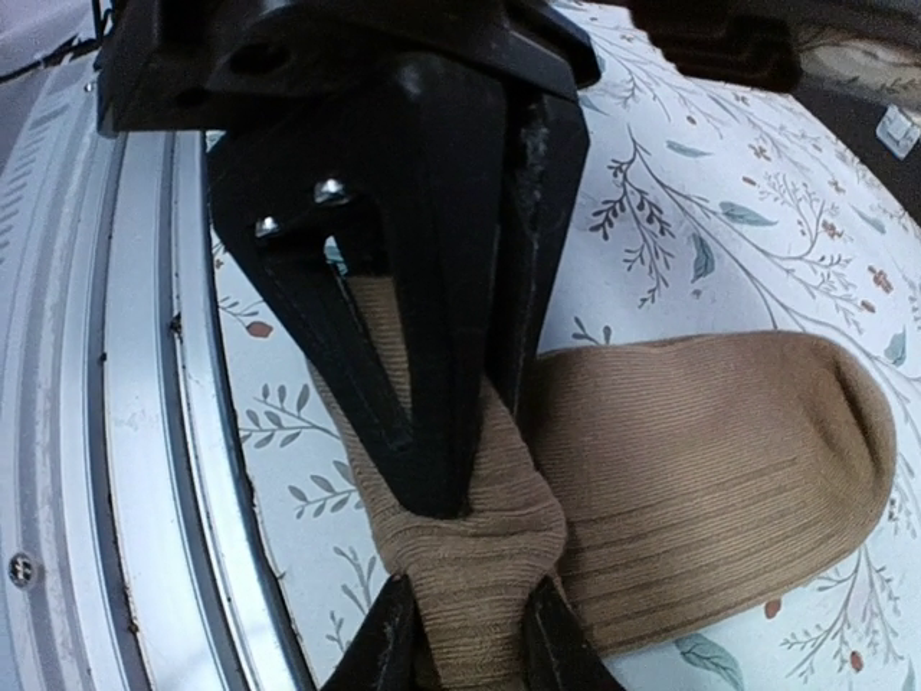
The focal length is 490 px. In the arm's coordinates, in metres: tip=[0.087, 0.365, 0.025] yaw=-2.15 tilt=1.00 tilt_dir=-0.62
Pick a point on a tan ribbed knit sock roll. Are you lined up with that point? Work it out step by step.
Tan ribbed knit sock roll: pixel (717, 468)
Going straight down, the gripper lands at: (469, 593)
Offset right in the image ≈ 0.067 m
Offset up in the image ≈ 0.027 m
Image right, in the arm's axes = (cos(yaw), sin(yaw)) = (cos(-2.15), sin(-2.15)) = (-0.547, -0.837)
Image up, in the arm's axes = (-sin(yaw), cos(yaw)) = (0.837, -0.547)
Move = offset right × image right + offset up × image up = 0.067 × (-0.547, -0.837) + 0.027 × (0.837, -0.547) = (-0.014, -0.071) m
New position = tip + move = (0.087, 0.365) + (-0.014, -0.071) = (0.073, 0.294) m
Length of the move = √((-0.014)² + (-0.071)²) = 0.072 m
Lined up (within 0.02 m)? 0.072 ≥ 0.02, so no
